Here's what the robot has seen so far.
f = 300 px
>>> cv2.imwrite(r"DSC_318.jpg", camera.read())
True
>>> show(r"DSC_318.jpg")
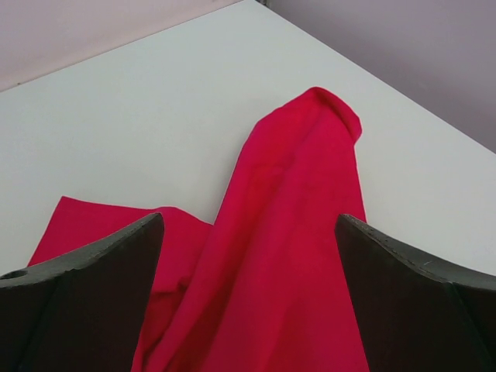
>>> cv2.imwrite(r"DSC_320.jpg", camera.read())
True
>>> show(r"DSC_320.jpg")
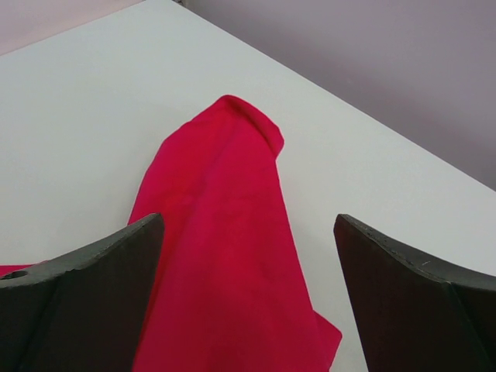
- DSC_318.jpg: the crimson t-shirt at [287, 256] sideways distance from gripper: Right by 3.4 cm
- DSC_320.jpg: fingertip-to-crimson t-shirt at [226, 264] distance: 11.0 cm
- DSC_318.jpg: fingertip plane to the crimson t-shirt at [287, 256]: 4.7 cm
